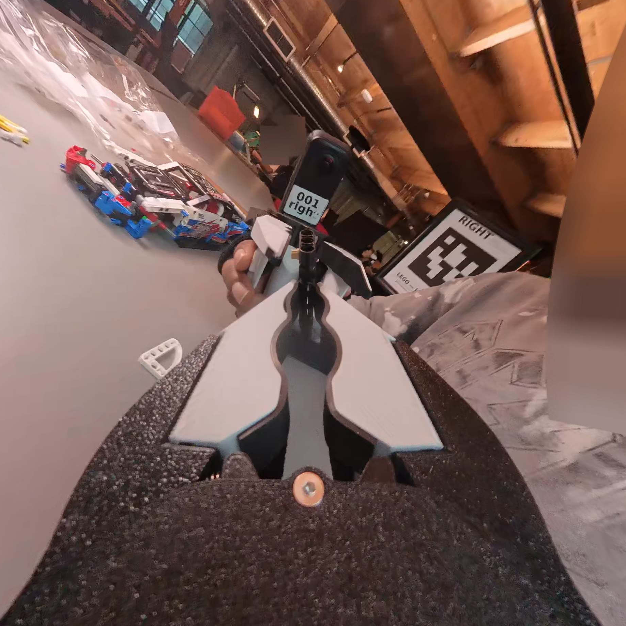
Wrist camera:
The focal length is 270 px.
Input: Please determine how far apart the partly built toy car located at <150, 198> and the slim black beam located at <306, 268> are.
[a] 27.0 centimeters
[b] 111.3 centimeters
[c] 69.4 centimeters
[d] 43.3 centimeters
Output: a
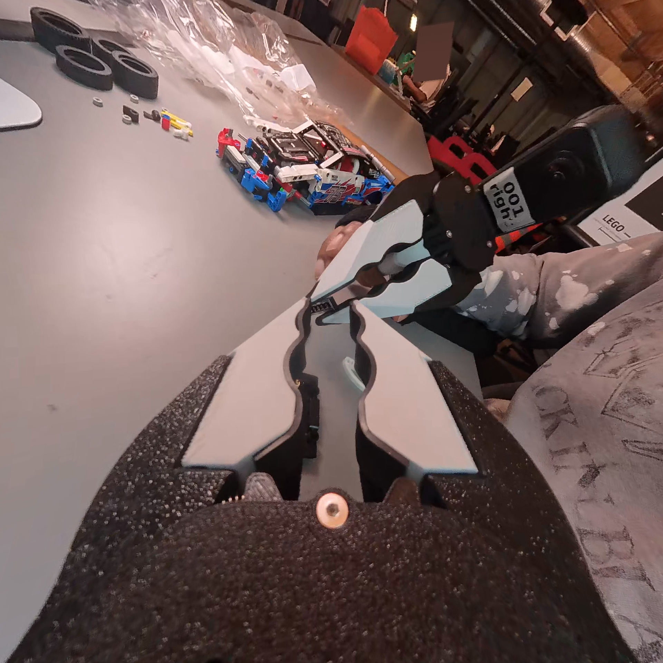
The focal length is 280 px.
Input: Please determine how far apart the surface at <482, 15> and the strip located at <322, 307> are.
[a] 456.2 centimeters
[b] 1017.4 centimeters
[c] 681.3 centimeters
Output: c
